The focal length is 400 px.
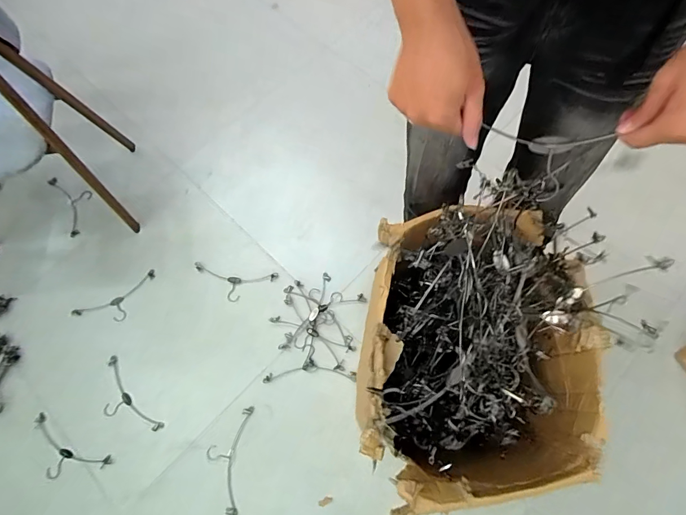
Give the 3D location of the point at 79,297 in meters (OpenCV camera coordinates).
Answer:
(-0.821, 0.124, 1.299)

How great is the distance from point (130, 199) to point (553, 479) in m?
1.407

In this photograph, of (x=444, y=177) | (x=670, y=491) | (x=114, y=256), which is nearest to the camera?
(x=444, y=177)

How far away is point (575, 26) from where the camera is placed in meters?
0.438

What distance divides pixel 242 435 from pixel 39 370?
65.2 centimetres

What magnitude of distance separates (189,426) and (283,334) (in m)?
0.361

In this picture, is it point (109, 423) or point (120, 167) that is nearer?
point (109, 423)

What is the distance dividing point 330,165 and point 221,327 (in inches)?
26.59

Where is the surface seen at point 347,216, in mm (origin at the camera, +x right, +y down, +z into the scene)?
(16, -140, 1357)

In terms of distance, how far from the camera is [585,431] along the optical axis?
2.001 feet

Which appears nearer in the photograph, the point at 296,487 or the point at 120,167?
the point at 296,487

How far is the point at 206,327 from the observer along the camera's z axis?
1257 mm

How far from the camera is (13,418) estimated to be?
118.8 centimetres

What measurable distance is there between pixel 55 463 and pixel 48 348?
329mm

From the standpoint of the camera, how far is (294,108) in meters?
1.561

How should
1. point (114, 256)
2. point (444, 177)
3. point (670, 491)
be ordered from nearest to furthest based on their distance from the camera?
1. point (444, 177)
2. point (670, 491)
3. point (114, 256)

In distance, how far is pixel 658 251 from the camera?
131.9cm

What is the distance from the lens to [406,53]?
0.384 m

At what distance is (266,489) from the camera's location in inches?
42.86

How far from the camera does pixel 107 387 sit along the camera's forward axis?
122.9 cm

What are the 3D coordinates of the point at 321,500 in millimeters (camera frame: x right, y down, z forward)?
(-55, 651, 1071)

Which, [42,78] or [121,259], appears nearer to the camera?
[42,78]

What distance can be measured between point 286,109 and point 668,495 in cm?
174.2
